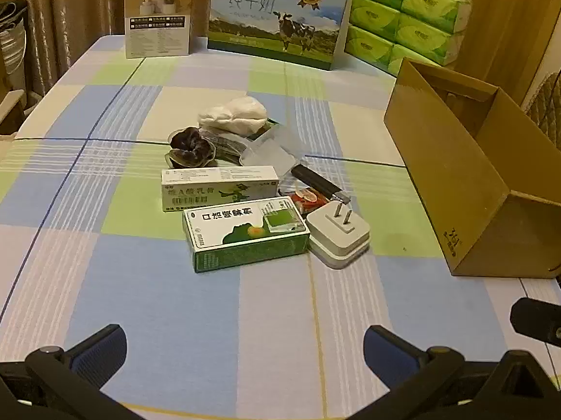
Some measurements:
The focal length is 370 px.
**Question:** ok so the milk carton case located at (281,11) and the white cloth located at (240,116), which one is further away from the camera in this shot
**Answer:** The milk carton case

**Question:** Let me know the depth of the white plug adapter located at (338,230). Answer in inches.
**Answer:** Roughly 14.4 in

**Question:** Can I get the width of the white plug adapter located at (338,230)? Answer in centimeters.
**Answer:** Roughly 6.7 cm

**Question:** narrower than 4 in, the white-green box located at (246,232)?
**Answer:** Yes

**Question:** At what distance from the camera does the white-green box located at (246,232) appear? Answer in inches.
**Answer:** Roughly 13.7 in

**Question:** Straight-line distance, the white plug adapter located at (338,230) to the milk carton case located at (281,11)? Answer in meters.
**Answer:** Roughly 0.532 m

